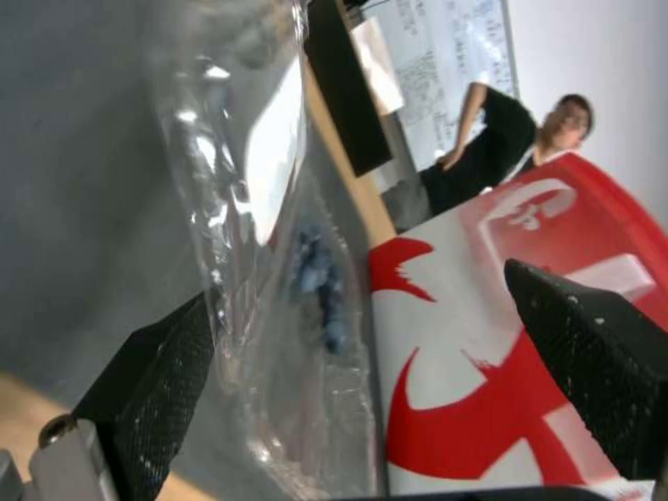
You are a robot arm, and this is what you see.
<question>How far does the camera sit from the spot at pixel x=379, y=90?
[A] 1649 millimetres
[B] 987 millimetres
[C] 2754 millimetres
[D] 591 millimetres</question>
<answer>[D] 591 millimetres</answer>
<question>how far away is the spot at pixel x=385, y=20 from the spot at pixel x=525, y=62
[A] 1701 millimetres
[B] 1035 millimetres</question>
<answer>[B] 1035 millimetres</answer>
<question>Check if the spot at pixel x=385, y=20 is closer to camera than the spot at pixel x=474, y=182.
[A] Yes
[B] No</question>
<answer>[B] No</answer>
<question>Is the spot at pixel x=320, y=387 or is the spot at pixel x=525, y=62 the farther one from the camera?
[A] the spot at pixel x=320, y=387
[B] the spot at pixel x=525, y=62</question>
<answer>[B] the spot at pixel x=525, y=62</answer>
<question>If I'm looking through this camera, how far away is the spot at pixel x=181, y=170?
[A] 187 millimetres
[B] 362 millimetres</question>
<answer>[A] 187 millimetres</answer>
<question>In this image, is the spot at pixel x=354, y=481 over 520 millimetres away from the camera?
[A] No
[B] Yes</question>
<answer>[A] No</answer>
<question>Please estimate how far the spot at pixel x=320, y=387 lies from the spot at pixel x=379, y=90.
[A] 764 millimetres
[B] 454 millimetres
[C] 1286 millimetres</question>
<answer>[B] 454 millimetres</answer>
